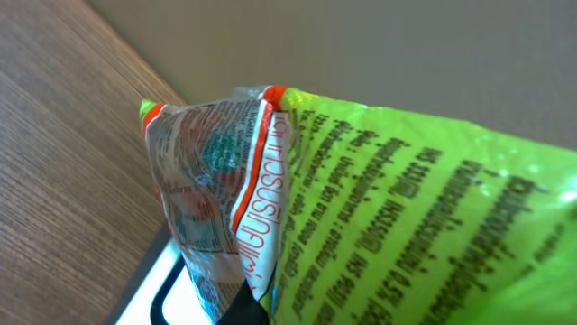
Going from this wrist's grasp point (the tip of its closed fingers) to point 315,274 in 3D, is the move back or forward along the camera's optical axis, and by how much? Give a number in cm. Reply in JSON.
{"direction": "back", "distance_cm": 3.6}

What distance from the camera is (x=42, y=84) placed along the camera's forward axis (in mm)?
210

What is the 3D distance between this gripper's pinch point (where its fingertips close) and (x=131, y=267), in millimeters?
159

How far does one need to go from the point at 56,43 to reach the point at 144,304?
0.21m

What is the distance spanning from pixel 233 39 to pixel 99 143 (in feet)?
0.42

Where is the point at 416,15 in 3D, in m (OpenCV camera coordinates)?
(0.078, -0.087, 0.172)

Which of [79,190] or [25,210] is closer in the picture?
[25,210]

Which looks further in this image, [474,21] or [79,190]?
[79,190]

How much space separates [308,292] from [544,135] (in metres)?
0.21

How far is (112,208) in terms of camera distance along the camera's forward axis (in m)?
0.21

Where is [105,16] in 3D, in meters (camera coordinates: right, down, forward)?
(-0.163, -0.132, 0.263)

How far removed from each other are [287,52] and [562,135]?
0.19 m

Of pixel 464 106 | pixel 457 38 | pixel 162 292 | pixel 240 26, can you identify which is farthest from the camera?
pixel 240 26

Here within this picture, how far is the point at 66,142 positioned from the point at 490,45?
282 mm

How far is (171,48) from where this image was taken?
25.9 cm

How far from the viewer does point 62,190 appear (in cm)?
19.4

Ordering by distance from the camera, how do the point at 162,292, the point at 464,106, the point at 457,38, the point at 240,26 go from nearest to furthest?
1. the point at 162,292
2. the point at 457,38
3. the point at 464,106
4. the point at 240,26

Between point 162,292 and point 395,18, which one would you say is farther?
point 395,18

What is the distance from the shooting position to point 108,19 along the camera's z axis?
264 millimetres

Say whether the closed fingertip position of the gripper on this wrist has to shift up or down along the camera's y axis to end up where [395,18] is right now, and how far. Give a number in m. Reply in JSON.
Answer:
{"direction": "up", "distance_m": 0.122}

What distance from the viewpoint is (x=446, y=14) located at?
0.17 metres

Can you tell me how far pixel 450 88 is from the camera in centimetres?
19.1

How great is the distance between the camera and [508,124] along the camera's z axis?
0.19 m

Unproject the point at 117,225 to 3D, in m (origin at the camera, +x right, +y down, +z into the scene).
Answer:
(-0.120, 0.045, 0.208)

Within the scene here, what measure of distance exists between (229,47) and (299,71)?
0.06m

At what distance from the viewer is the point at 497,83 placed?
17.8 centimetres

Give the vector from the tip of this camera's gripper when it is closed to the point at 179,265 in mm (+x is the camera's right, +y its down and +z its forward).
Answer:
(-56, 20, 59)
